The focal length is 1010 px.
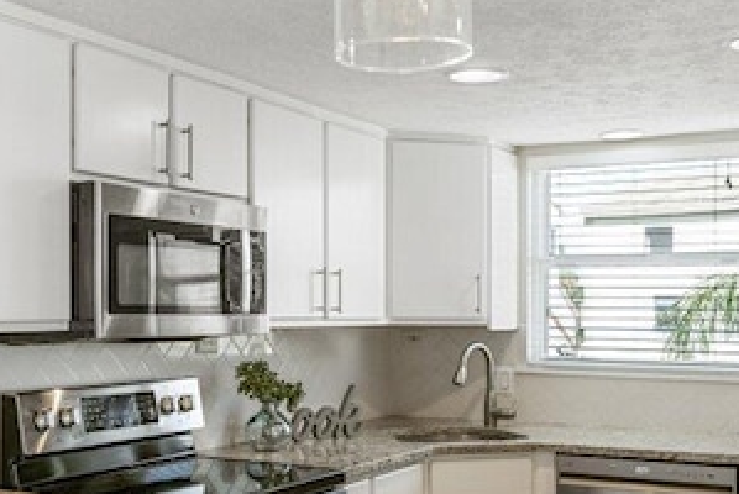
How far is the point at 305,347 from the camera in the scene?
4.30 meters

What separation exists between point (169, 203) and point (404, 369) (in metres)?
2.31

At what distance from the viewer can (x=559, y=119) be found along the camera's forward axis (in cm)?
403

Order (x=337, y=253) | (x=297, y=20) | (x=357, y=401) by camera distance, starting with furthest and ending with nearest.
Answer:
(x=357, y=401)
(x=337, y=253)
(x=297, y=20)

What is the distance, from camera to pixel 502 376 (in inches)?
184

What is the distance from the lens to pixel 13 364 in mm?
2835

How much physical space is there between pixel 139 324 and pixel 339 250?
1337 mm

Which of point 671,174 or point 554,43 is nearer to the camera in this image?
point 554,43

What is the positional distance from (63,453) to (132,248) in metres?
0.67

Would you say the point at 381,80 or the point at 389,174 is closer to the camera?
the point at 381,80

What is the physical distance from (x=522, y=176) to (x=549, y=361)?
87cm

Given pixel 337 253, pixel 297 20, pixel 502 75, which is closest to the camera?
pixel 297 20

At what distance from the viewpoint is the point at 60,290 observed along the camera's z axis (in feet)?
8.54

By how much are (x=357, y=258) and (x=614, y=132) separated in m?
1.22

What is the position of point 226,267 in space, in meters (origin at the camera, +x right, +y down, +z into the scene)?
(-0.44, 0.07, 3.10)

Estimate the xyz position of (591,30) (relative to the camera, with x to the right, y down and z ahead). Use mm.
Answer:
(584, -567, 2759)

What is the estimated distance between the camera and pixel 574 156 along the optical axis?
4.70 m

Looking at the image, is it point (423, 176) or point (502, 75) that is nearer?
point (502, 75)

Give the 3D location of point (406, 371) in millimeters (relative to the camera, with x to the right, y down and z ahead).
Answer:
(178, 614, 4935)

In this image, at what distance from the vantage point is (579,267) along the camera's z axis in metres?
4.73

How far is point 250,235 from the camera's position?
127 inches

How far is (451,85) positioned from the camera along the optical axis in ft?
11.3

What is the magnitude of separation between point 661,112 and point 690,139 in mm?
608
